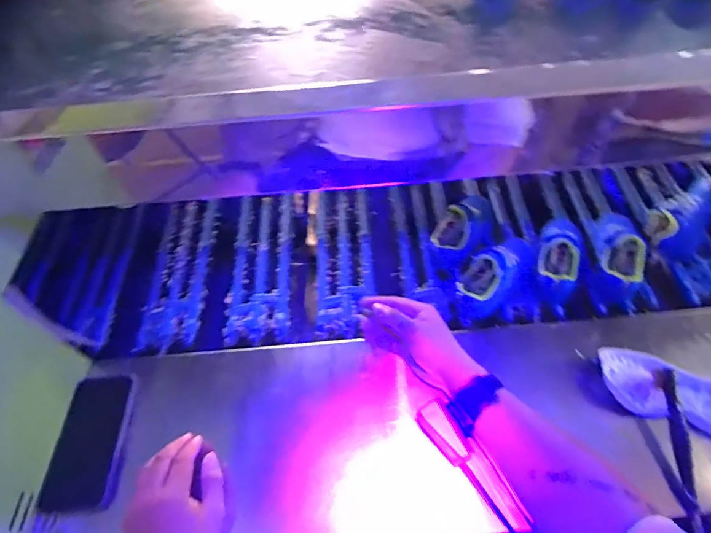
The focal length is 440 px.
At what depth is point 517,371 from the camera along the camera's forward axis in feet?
1.996

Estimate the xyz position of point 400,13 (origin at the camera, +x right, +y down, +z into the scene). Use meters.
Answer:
(0.049, -0.268, 0.467)

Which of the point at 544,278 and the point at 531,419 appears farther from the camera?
the point at 544,278

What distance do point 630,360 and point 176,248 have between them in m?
0.717

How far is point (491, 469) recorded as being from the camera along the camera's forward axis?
1.694 ft

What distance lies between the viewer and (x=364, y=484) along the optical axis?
1.862 ft

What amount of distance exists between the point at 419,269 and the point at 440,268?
35mm

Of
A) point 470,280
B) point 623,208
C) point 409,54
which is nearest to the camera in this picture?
point 409,54

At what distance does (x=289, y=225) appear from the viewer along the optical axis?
2.593ft

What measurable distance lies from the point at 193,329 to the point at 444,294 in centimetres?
39.2

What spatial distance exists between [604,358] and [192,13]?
0.645 meters

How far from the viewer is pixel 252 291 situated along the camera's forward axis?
2.406 ft

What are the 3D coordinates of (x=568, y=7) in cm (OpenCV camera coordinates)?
(22.8, -27.7, 46.3)

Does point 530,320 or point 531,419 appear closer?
point 531,419

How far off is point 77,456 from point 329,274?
16.38 inches

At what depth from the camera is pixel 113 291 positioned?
0.736 metres

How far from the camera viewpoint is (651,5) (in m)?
0.454

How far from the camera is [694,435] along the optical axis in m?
0.509

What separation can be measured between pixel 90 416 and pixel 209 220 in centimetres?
36.2

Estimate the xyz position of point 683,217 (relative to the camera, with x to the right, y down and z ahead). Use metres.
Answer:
(0.507, -0.076, 0.664)

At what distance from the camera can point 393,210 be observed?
78.6cm

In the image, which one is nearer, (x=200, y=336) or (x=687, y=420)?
(x=687, y=420)

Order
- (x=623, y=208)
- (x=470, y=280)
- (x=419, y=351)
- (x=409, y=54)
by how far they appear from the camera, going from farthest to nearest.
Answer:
(x=623, y=208) > (x=470, y=280) > (x=419, y=351) > (x=409, y=54)
